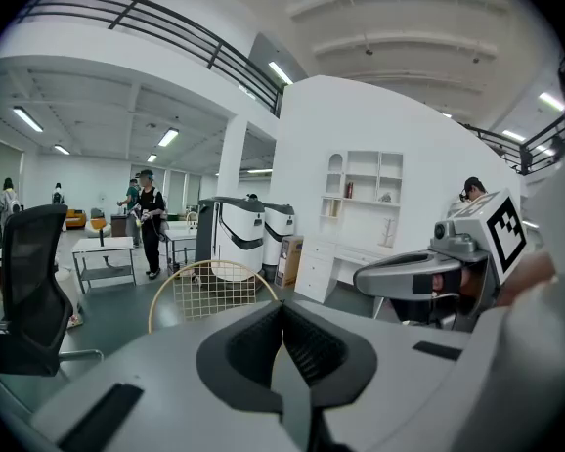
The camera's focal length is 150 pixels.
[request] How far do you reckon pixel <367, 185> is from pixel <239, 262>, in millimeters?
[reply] Approximately 1799 mm
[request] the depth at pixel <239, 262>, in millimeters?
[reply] Approximately 1394 mm
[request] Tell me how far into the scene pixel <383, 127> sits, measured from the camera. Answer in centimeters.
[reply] Approximately 154.8 cm
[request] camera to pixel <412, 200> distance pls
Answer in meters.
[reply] Approximately 1.448 m
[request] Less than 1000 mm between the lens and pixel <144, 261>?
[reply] No
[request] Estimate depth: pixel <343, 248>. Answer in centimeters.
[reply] Approximately 144.8 cm
